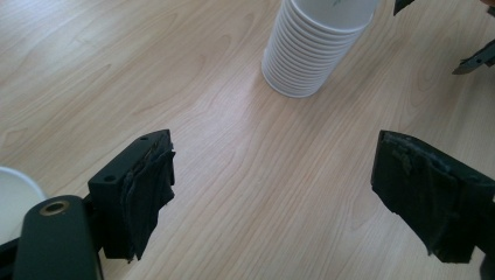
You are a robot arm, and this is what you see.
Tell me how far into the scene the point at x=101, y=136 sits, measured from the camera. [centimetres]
22
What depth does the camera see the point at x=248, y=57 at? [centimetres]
28
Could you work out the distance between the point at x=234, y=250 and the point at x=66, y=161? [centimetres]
16
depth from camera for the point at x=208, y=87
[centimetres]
26
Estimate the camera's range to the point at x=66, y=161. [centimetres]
21
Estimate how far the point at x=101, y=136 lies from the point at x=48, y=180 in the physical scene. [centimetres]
5
